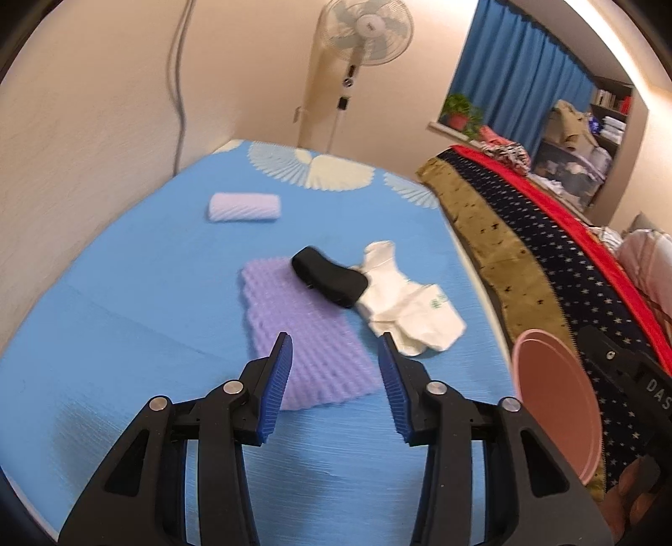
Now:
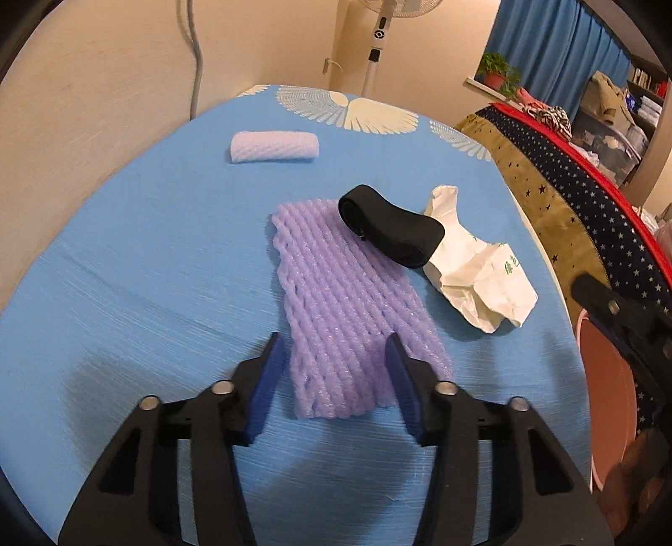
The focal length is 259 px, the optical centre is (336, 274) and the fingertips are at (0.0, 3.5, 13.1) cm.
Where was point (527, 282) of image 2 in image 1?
[454, 314]
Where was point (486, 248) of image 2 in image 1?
[418, 289]
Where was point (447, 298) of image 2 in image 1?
[377, 330]
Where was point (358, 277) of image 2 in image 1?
[306, 316]
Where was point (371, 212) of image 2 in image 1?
[314, 268]
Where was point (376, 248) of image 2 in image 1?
[321, 293]
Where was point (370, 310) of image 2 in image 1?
[314, 338]
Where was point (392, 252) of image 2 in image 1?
[331, 297]
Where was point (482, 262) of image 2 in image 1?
[408, 301]
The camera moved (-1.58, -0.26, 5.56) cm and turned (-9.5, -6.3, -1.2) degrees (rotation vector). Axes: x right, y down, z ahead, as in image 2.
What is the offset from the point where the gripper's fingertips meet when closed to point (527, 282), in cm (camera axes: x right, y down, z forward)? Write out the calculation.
In image 1: (454, 314)
Lens distortion: too large to triangulate
Depth by eye: about 17.5 cm
Right of the camera: about 16.1 cm
Down from the camera: about 0.7 cm
Offset = (right, down, depth) - fingertips = (16.1, 0.7, 17.5) - (0.0, 3.5, 13.1) = (16.1, -2.8, 4.4) cm
Would the fingertips close on that exact spot? no
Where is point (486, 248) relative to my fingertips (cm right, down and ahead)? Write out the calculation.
In image 1: (418, 289)
Lens distortion: too large to triangulate
Depth by eye: about 19.5 cm
Right of the camera: about 13.0 cm
Down from the camera: about -2.2 cm
Offset = (right, down, depth) - fingertips = (13.0, -2.2, 19.5) - (0.0, 3.5, 13.1) = (13.0, -5.7, 6.4) cm
Would the fingertips close on that exact spot? no
